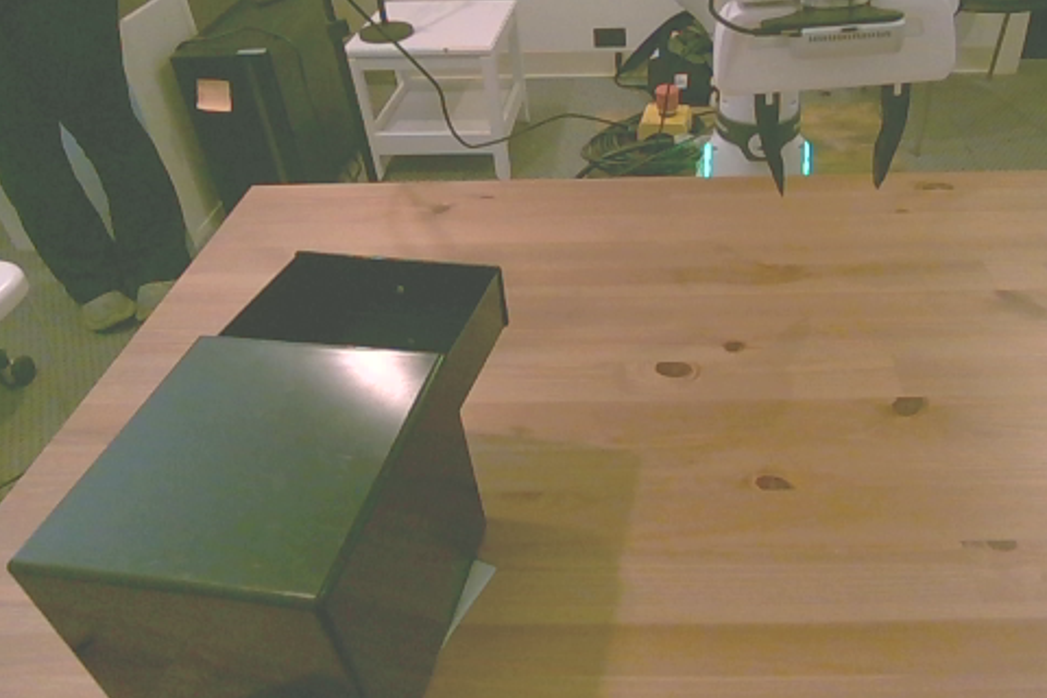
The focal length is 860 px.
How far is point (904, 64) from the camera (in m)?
0.69
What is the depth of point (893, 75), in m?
0.70
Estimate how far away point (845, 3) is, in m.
0.66
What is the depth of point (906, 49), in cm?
68.9
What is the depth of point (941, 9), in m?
0.67
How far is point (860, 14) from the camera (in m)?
0.67
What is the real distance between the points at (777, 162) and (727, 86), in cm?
8.5
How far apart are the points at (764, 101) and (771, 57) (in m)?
0.04
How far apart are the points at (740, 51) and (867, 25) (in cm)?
10.2
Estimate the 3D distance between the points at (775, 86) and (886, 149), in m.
0.12
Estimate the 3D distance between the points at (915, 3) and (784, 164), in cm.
16.7
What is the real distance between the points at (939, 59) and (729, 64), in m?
0.17
